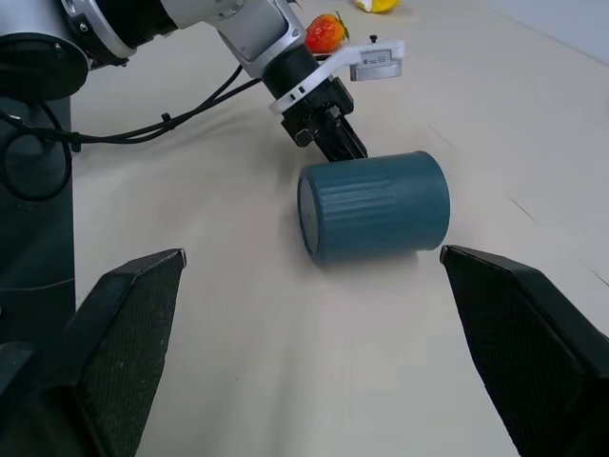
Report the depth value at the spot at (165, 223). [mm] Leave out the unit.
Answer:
307
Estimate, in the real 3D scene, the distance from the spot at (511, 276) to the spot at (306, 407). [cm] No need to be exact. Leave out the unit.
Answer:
17
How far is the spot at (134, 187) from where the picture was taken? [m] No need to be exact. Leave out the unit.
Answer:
0.33
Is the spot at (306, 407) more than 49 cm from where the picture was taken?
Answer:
No
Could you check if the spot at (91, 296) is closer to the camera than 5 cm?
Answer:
No
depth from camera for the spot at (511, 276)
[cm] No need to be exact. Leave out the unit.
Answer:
7
